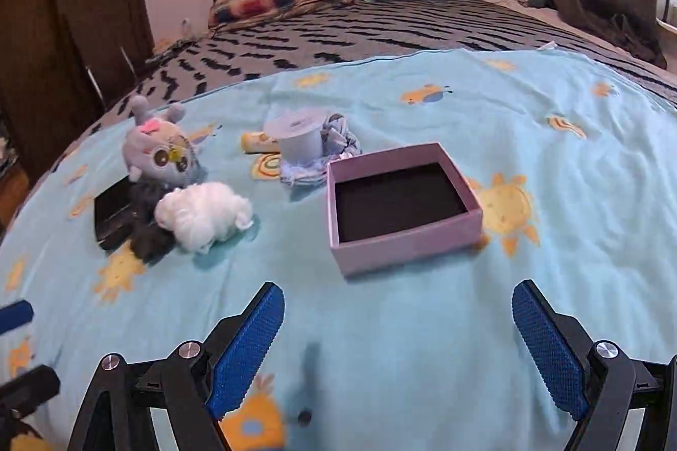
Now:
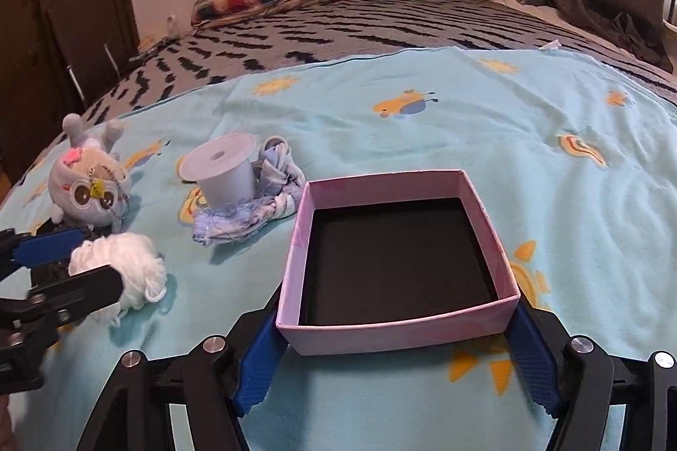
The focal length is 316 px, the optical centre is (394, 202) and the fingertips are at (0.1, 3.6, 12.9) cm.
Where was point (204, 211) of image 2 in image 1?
[287, 163]
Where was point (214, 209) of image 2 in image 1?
[294, 162]
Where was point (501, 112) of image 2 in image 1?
[502, 100]
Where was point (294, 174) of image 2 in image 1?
[352, 139]
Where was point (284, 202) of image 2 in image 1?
[347, 158]
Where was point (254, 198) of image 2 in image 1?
[323, 155]
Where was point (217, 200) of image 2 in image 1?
[294, 156]
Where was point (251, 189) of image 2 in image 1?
[321, 149]
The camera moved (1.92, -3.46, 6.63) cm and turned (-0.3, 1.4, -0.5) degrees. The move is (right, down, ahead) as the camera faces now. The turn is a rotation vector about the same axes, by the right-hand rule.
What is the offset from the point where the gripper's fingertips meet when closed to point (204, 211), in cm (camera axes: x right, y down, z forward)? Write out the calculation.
Match in image 1: (287, 163)
Lens distortion: too large to triangulate
Depth ≈ 14.5 cm
Right of the camera ≈ -10.0 cm
Down from the camera ≈ 0.5 cm
From the fingertips = (right, down, depth) - fingertips = (-10.0, 0.5, 14.5) - (0.1, 3.6, 12.9) = (-10.1, -3.1, 1.6) cm
Between the fingers? no
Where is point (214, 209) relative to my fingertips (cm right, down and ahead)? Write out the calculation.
Match in image 1: (294, 162)
Lens distortion: too large to triangulate
Depth ≈ 14.9 cm
Right of the camera ≈ -9.6 cm
Down from the camera ≈ 0.4 cm
From the fingertips = (right, down, depth) - fingertips = (-9.6, 0.4, 14.9) - (0.1, 3.6, 12.9) = (-9.7, -3.2, 2.0) cm
Between the fingers? no
